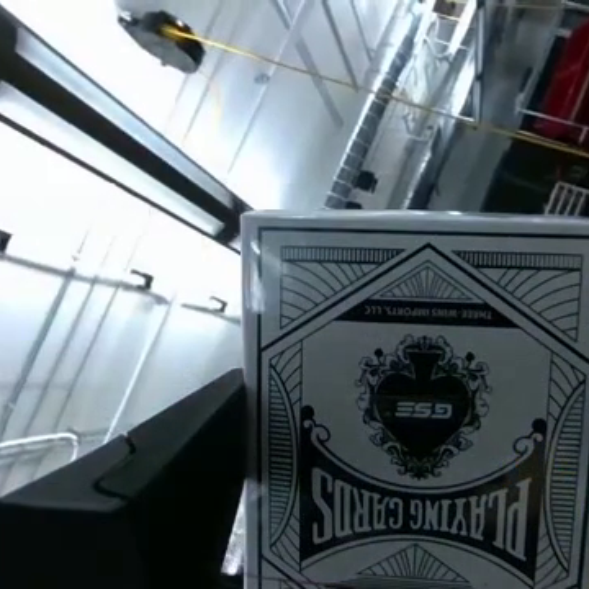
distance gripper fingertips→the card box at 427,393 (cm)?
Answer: 1.3 centimeters
